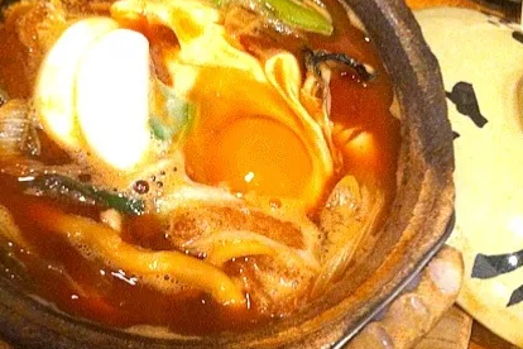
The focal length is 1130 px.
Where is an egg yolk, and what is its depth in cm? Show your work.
Position in the image: (259, 158)
Endpoints: (205, 149), (311, 168)
Apparent size = √((311 - 205)² + (168 - 149)²) = 108 px
Physical size ≈ 4.1 cm
Depth = focal length × physical size / apparent size = 1130 × 4.1 / 108 = 42.9 cm
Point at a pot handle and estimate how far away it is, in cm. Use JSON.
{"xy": [398, 323], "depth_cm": 38.2}
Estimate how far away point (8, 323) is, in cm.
36.1
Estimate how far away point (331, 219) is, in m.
0.427
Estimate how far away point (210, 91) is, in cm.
44.3
